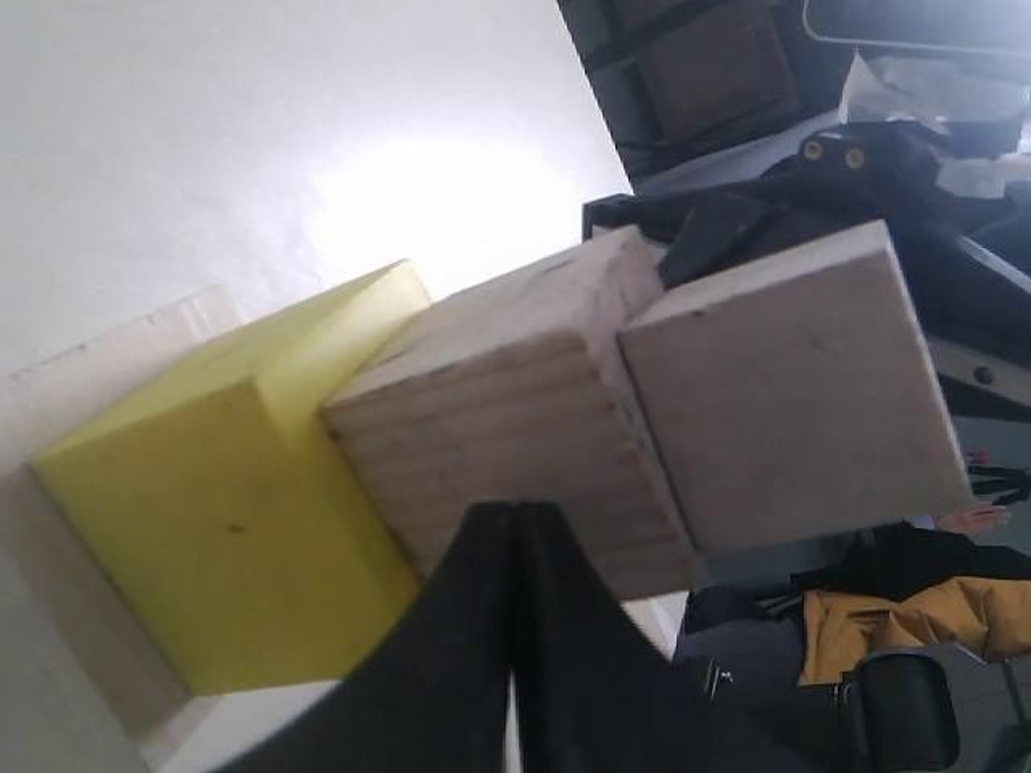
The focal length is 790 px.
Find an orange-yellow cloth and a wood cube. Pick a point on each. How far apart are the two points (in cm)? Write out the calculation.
Orange-yellow cloth: pixel (975, 612), depth ≈ 136.8 cm
Wood cube: pixel (503, 398), depth ≈ 11.3 cm
Offset in the image plane ≈ 90.5 cm
Depth offset = 136.8 - 11.3 = 125.5 cm
Total distance = √(offset in the image plane² + depth offset²) = √(90.5² + 125.5²) = 154.7 cm
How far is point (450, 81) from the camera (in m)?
0.56
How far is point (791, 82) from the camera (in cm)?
337.1
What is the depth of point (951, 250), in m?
0.19
